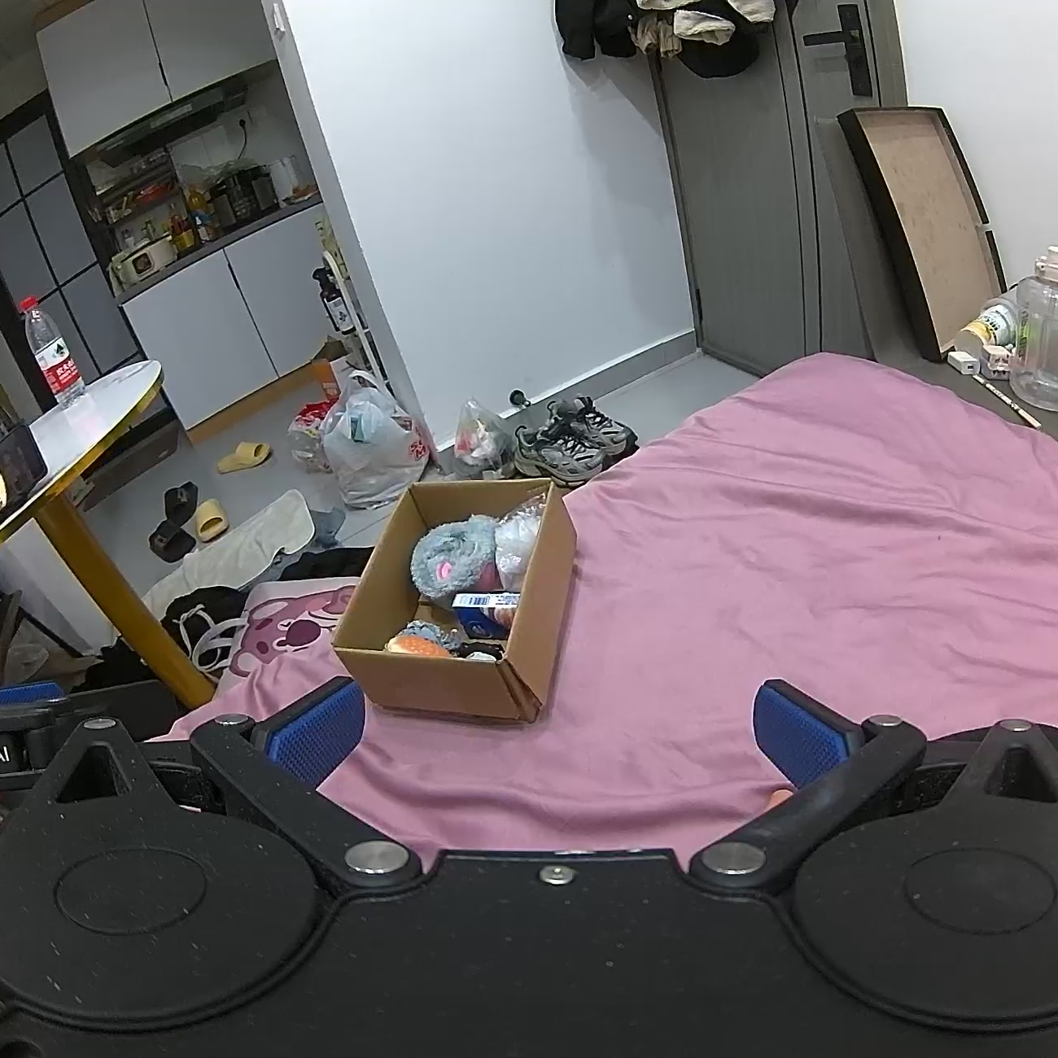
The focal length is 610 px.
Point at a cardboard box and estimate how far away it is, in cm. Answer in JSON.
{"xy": [509, 688], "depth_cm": 42.1}
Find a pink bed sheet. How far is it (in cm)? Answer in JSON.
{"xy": [845, 531], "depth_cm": 51.3}
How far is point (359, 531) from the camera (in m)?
1.460
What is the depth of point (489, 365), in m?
1.496
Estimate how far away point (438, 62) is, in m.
1.018
